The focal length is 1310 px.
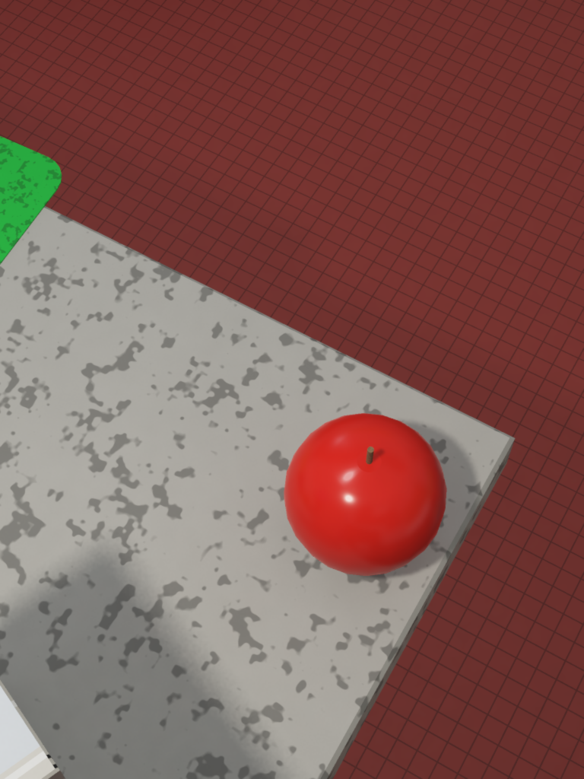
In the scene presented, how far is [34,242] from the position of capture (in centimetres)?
62.1

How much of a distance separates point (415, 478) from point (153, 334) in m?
0.16

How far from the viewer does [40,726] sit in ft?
1.67

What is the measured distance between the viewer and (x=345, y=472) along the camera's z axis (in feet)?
1.63

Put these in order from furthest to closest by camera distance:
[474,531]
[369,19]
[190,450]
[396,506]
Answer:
[369,19]
[474,531]
[190,450]
[396,506]

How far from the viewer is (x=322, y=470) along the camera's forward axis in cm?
50.2

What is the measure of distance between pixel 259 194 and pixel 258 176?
3.2 cm

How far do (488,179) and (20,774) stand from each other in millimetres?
1588

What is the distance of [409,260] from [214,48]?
1.537 feet

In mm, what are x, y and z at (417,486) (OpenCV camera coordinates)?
(48, 37, 500)

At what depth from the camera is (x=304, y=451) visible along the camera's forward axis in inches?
20.21

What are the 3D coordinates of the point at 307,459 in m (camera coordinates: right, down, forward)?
(0.006, 0.027, 0.509)

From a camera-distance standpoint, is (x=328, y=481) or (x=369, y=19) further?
(x=369, y=19)

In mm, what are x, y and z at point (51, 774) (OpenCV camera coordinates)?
(-60, 96, 328)

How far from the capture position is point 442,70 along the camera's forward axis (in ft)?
6.31

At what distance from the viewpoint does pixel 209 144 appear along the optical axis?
1.85 meters

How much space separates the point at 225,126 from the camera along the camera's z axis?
6.139 feet

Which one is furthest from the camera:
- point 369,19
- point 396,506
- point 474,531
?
point 369,19

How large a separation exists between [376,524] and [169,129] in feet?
4.76

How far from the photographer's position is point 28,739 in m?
0.33

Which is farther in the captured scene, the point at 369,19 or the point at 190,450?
the point at 369,19

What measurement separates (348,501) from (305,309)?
4.056ft

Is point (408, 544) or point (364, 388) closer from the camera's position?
point (408, 544)
